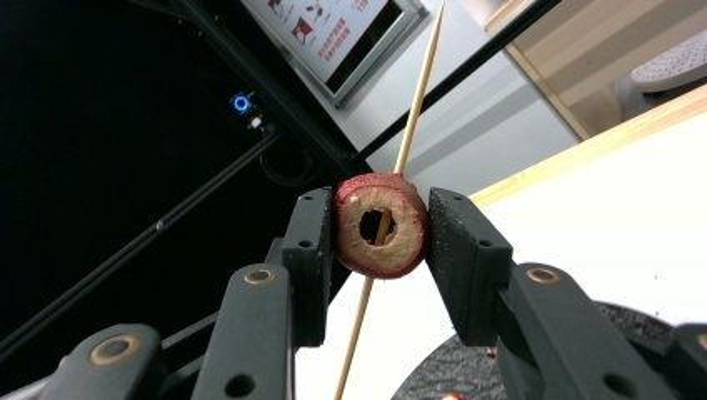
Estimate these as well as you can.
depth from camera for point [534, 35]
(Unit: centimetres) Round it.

132

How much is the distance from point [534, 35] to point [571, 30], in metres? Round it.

0.12

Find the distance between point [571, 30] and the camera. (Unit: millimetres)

1257

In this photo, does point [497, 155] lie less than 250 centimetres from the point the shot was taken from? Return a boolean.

true

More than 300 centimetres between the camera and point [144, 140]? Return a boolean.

false

